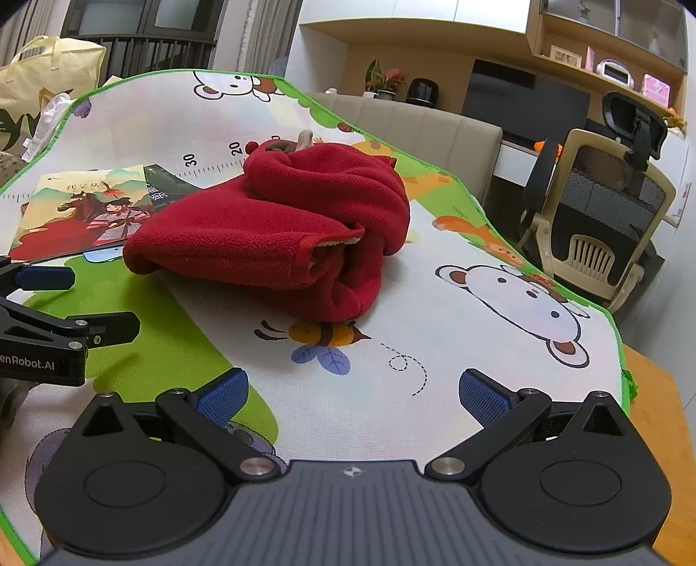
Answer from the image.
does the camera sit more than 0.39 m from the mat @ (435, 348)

No.

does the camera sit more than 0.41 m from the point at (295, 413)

No.

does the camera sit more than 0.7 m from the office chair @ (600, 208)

Yes.

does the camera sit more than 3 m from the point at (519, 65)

No.

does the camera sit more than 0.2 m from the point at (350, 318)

Yes.

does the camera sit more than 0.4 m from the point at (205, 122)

Yes.

